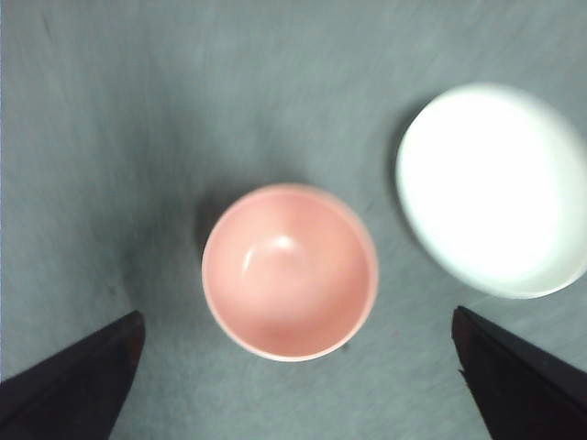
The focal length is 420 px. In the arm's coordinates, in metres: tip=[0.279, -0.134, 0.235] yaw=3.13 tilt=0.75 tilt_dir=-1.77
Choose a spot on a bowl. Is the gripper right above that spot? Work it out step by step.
Bowl: at (290, 271)
Going straight down, the gripper lands at: (260, 355)
Error right in the picture ≈ 0.026 m
Error up in the picture ≈ 0.069 m
Picture right, in the arm's axes = (cos(yaw), sin(yaw)) = (cos(3.13), sin(3.13)) = (-1.000, 0.012)
Picture up, in the arm's axes = (-sin(yaw), cos(yaw)) = (-0.012, -1.000)
Move = error right · picture right + error up · picture up = 0.026 · (-1.000, 0.012) + 0.069 · (-0.012, -1.000) = (-0.027, -0.069) m
Goal = tip + move = (0.279, -0.134) + (-0.027, -0.069) = (0.252, -0.203) m
Length of the move = √((-0.027)² + (-0.069)²) = 0.074 m
Lined up (within 0.02 m)? 0.074 ≥ 0.02, so no
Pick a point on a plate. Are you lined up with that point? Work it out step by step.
Plate: at (495, 188)
Going straight down, the gripper lands at: (260, 355)
Error right in the picture ≈ 0.225 m
Error up in the picture ≈ 0.158 m
Picture right, in the arm's axes = (cos(yaw), sin(yaw)) = (cos(3.13), sin(3.13)) = (-1.000, 0.012)
Picture up, in the arm's axes = (-sin(yaw), cos(yaw)) = (-0.012, -1.000)
Move = error right · picture right + error up · picture up = 0.225 · (-1.000, 0.012) + 0.158 · (-0.012, -1.000) = (-0.227, -0.155) m
Goal = tip + move = (0.279, -0.134) + (-0.227, -0.155) = (0.052, -0.289) m
Length of the move = √((-0.227)² + (-0.155)²) = 0.275 m
Lined up (within 0.02 m)? 0.275 ≥ 0.02, so no
